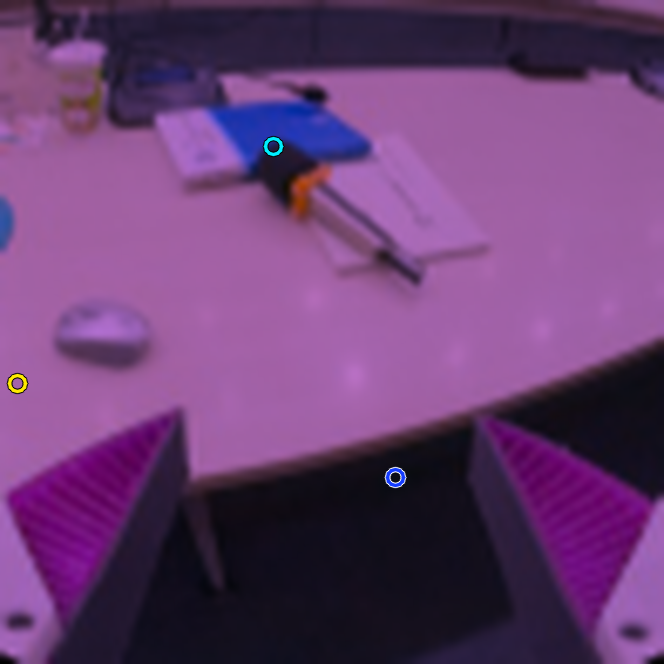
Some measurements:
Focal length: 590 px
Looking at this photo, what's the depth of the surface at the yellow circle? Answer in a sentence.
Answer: The surface at the yellow circle has a depth from the camera of 20.1 inches.
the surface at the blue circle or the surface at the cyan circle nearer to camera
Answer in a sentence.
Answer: Looking at the surface at the blue circle and the surface at the cyan circle, what sits nearer the lens is the surface at the cyan circle.
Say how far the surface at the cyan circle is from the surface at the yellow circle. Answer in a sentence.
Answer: The Euclidean distance from the surface at the cyan circle to the surface at the yellow circle measures 17.4 inches.
